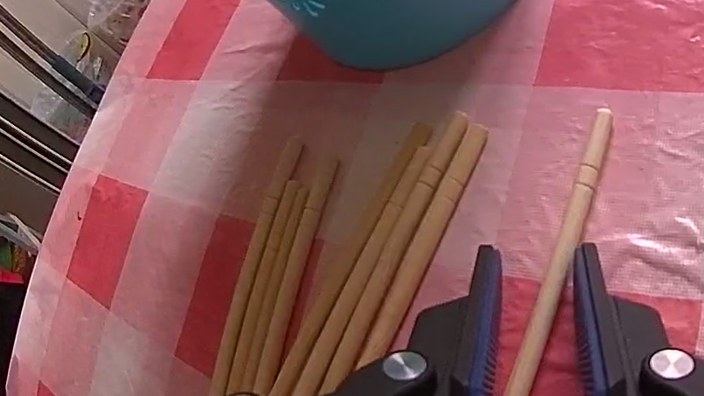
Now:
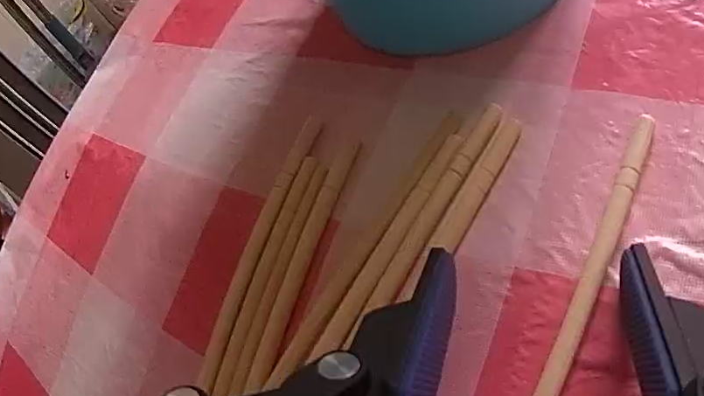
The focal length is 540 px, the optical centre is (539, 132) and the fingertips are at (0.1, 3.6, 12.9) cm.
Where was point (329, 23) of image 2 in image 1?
[303, 44]
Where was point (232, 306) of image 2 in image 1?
[232, 329]
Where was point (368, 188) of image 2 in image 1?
[347, 205]
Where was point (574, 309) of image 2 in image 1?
[538, 312]
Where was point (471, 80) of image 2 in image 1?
[438, 88]
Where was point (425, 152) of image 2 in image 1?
[396, 166]
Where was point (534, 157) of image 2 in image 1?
[500, 161]
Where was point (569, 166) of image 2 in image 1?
[534, 167]
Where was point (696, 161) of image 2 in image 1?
[662, 151]
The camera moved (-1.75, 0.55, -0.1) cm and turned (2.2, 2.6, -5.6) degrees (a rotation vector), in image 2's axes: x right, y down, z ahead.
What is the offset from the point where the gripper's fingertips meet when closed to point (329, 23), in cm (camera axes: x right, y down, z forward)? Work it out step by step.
Same point in image 1: (303, 44)
Lens distortion: too large to triangulate
Depth by eye ≈ 19.9 cm
Right of the camera ≈ -8.3 cm
Down from the camera ≈ -4.3 cm
From the fingertips = (right, down, depth) - fingertips = (-8.3, -4.3, 19.9) - (0.1, 3.6, 12.9) = (-8.4, -7.9, 7.0) cm
If I closed now, would that point be between the fingertips? no
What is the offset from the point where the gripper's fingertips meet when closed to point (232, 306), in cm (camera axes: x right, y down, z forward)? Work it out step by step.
Same point in image 1: (232, 329)
Lens distortion: too large to triangulate
Depth by eye ≈ 13.8 cm
Right of the camera ≈ -9.3 cm
Down from the camera ≈ 5.3 cm
From the fingertips = (right, down, depth) - fingertips = (-9.3, 5.3, 13.8) - (0.1, 3.6, 12.9) = (-9.4, 1.7, 0.9) cm
If I closed now, would that point be between the fingertips? no
